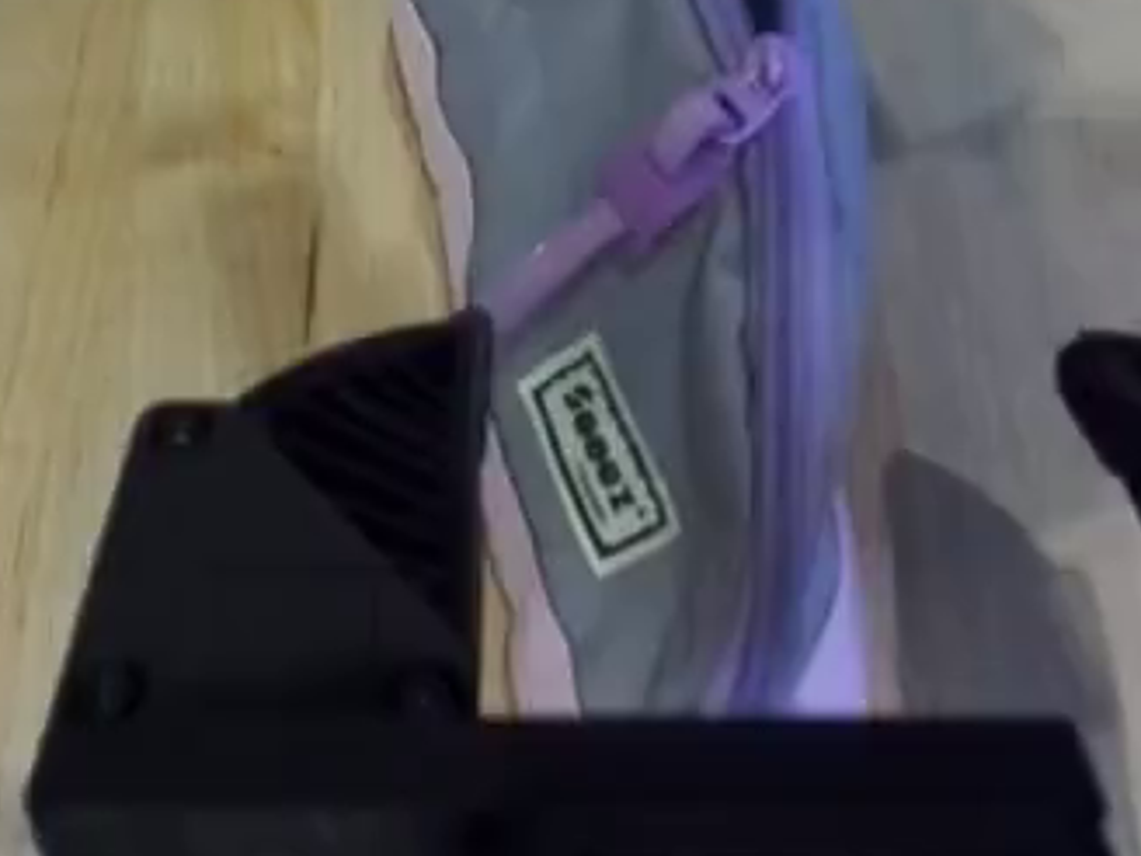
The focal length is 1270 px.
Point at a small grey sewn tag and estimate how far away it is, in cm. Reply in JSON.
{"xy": [610, 478], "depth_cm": 22.7}
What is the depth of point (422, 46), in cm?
33.0
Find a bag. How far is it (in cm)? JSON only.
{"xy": [624, 29], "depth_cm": 23.8}
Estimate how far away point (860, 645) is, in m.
0.265
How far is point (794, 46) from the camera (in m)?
0.214
